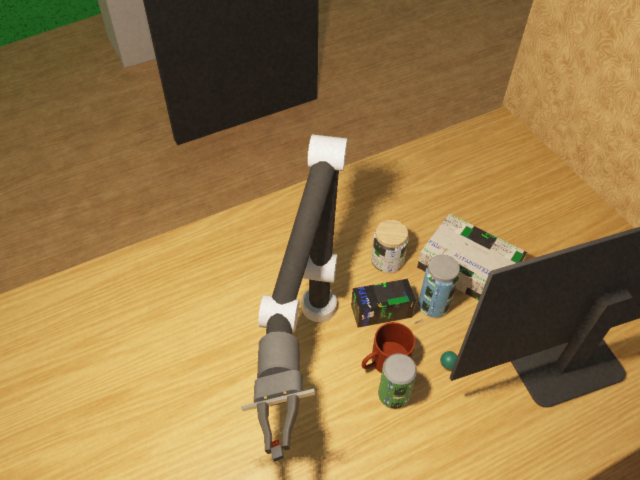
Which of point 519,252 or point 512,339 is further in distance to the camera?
point 519,252

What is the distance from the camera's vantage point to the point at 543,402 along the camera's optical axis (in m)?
1.32

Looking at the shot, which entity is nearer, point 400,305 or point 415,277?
point 400,305

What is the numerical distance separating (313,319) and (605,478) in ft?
3.66

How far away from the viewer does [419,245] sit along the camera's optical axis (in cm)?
158.8

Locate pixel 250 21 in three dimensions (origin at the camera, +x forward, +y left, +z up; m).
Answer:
(2.485, 0.269, 0.845)

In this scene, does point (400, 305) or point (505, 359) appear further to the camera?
point (400, 305)

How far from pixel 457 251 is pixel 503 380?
309 mm

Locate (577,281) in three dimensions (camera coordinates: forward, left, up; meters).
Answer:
(1.094, -0.439, -0.071)

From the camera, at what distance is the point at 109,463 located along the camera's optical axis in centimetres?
124.5

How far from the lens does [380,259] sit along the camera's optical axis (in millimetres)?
1499

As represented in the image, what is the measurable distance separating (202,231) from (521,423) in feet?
2.82

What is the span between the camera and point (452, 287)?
136.8 centimetres

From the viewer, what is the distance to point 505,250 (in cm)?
149.9

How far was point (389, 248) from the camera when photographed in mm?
1460

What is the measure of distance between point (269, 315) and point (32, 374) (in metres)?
0.57

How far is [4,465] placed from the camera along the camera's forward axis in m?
1.24
